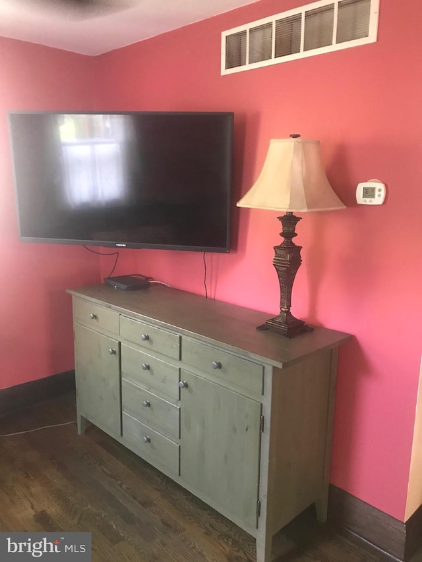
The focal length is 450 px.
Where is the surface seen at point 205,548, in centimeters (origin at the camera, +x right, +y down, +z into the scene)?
(-2, 111, 189)

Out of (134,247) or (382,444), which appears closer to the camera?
(382,444)

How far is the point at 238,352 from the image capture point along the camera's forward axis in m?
1.74

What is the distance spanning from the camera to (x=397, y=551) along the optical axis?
6.15 ft

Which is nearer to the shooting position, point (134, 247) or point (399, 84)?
point (399, 84)

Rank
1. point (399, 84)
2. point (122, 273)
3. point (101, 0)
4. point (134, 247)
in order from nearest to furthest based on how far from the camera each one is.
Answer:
point (399, 84)
point (101, 0)
point (134, 247)
point (122, 273)

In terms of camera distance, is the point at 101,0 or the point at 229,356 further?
the point at 101,0

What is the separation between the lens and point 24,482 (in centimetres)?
229

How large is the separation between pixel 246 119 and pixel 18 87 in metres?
1.48

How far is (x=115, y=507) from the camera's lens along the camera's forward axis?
6.93ft

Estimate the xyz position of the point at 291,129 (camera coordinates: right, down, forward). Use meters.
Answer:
(0.37, -0.69, 2.05)

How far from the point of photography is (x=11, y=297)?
2.89 meters

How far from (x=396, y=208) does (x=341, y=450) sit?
1083 millimetres

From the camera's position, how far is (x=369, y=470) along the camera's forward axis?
195cm

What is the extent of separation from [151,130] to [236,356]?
1.28 metres

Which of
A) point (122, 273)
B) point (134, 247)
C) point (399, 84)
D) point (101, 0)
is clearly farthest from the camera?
point (122, 273)

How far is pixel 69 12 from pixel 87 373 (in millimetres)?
1908

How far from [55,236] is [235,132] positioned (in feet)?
3.89

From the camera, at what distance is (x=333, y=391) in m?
1.97

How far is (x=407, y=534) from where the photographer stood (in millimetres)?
1855

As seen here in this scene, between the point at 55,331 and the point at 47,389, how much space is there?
1.30ft

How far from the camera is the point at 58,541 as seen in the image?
1.90 metres

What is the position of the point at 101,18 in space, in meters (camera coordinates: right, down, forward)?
(-0.57, -1.37, 2.37)
